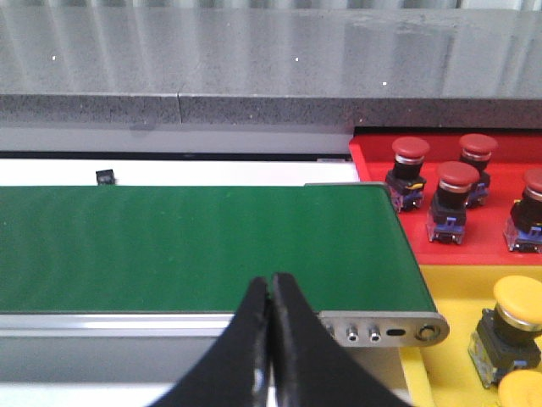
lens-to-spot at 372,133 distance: 54.1 centimetres
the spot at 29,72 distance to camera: 58.6 centimetres
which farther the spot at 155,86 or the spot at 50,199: the spot at 155,86
